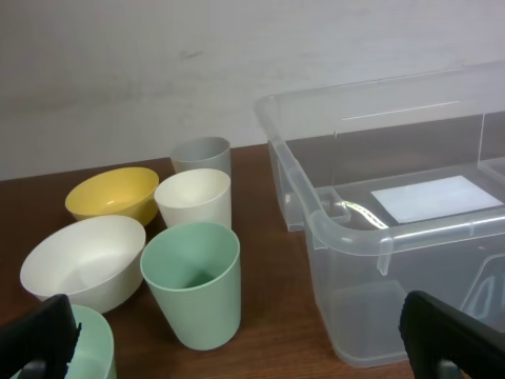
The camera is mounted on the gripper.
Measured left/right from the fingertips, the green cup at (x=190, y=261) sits 4.4 cm left.
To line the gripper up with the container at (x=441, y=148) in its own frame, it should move 25.9 cm right and 7.4 cm down.
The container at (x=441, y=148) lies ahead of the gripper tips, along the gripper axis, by 35.1 cm.
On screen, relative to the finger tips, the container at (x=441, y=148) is higher.
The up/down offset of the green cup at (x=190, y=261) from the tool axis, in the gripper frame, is 11.3 cm down.
